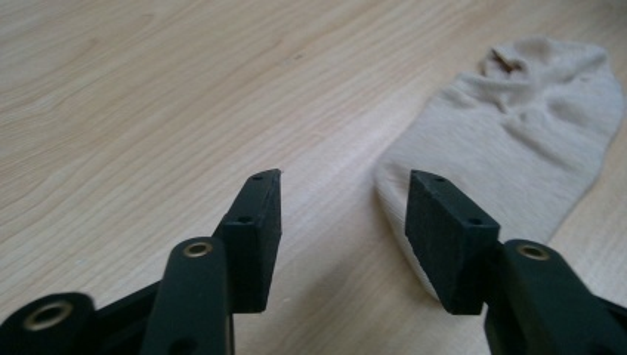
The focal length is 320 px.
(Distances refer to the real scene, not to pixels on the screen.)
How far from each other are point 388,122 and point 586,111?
0.351 feet

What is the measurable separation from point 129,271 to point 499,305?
142 millimetres

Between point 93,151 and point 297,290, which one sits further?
point 93,151

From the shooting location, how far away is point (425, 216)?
0.091 meters

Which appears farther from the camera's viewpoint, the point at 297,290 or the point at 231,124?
the point at 231,124

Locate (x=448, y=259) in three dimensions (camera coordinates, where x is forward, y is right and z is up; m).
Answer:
(0.077, 0.032, -0.020)

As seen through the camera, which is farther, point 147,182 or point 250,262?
point 147,182

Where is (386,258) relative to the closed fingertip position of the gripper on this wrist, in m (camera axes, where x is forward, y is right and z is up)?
(0.026, 0.022, -0.027)

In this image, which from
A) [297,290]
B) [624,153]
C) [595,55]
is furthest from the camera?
[595,55]

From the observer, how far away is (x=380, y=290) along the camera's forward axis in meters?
0.132

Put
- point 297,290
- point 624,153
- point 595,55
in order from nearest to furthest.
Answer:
1. point 297,290
2. point 624,153
3. point 595,55

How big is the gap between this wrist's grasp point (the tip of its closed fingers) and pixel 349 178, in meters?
0.047

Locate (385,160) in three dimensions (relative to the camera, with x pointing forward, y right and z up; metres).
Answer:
(0.163, 0.036, 0.009)

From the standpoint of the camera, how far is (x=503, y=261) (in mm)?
67

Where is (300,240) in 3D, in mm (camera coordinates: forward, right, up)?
(145, -6, -28)

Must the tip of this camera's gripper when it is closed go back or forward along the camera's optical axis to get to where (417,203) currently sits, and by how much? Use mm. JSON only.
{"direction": "back", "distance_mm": 17}

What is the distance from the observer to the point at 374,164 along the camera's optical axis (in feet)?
0.535

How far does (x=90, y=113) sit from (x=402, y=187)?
0.184 m

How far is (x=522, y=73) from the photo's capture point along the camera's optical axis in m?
0.173

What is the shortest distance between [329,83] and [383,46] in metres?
0.049

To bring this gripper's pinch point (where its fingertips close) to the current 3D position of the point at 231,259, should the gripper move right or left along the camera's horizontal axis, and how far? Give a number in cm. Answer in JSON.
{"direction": "left", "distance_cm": 2.8}

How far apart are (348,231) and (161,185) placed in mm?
96

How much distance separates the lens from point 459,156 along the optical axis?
0.162m

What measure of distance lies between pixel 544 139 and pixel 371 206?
9.6 cm

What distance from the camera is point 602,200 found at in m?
0.148

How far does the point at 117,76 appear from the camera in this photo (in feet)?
0.672

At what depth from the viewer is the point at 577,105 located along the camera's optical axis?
6.87 inches
